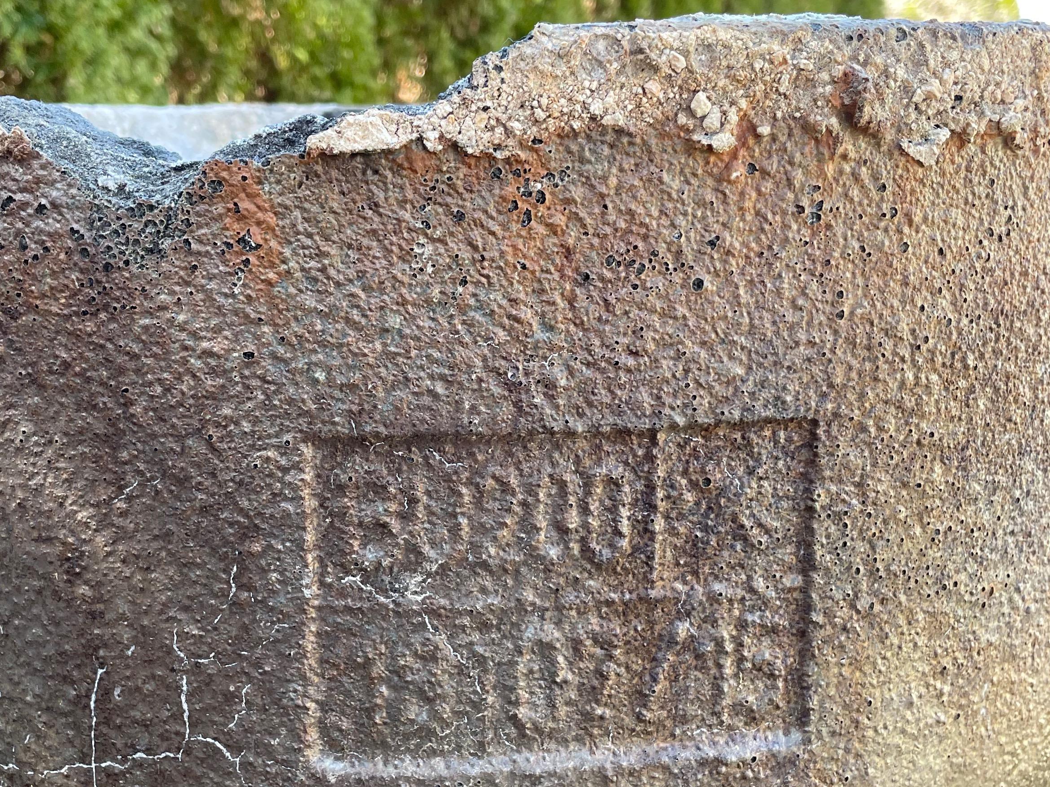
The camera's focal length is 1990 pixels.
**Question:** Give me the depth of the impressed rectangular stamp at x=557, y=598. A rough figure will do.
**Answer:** That's 55 cm.

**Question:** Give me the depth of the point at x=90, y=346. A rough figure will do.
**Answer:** That's 55 cm.

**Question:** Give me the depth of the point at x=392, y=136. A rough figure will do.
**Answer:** That's 54 cm.

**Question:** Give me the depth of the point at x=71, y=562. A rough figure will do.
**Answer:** That's 56 cm.

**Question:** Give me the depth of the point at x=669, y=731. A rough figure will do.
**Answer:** That's 56 cm.

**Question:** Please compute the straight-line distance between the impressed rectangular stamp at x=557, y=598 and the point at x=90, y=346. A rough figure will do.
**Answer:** That's roughly 15 cm.

